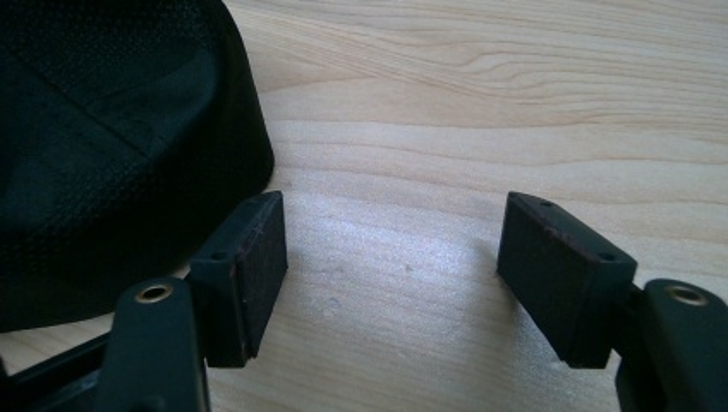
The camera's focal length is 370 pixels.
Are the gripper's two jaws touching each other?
No, they are apart.

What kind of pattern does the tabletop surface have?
It has a light wood-grain pattern with wavy lines.

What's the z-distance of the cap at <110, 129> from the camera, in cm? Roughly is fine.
8

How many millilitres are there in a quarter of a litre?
250 millilitres

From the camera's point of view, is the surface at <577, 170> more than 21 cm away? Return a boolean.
false

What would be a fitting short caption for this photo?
Open gripper beside dark fabric item

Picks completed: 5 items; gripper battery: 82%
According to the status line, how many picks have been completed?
5 items

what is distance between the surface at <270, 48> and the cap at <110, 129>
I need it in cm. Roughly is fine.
9

